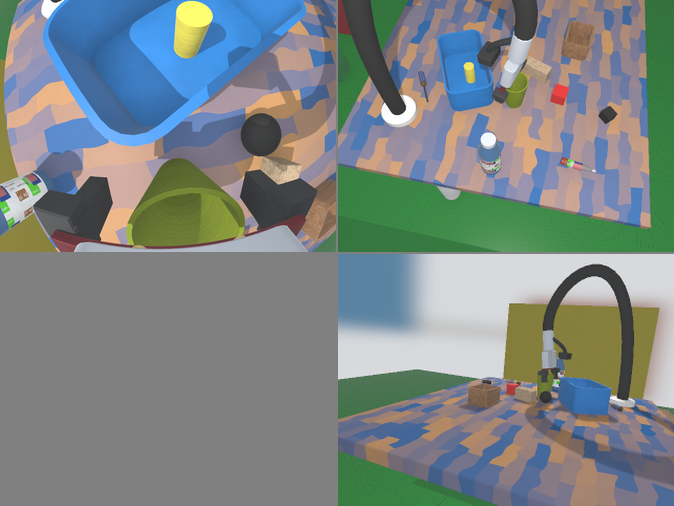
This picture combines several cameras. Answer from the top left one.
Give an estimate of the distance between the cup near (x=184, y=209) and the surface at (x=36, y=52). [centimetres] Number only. 28.4
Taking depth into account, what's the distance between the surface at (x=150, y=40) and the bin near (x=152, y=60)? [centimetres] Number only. 2.5
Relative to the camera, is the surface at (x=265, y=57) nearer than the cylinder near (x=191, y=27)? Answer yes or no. no
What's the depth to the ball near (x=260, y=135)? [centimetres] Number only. 11.5
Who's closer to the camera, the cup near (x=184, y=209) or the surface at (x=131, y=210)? cup near (x=184, y=209)
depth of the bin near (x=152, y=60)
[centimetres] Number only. 14.8
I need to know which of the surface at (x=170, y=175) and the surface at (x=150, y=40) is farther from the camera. surface at (x=150, y=40)
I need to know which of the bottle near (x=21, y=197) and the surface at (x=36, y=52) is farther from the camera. surface at (x=36, y=52)
